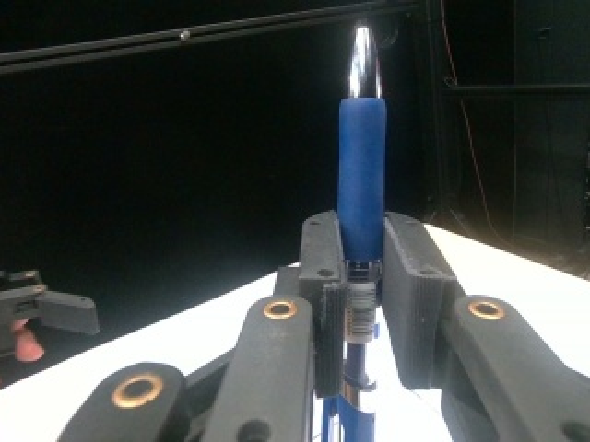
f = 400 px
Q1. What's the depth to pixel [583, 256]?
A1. 1.44 m

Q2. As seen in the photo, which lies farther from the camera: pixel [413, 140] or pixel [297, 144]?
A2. Pixel [413, 140]

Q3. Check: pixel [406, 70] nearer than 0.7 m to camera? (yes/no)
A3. No

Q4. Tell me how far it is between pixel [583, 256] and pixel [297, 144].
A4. 1.20 m

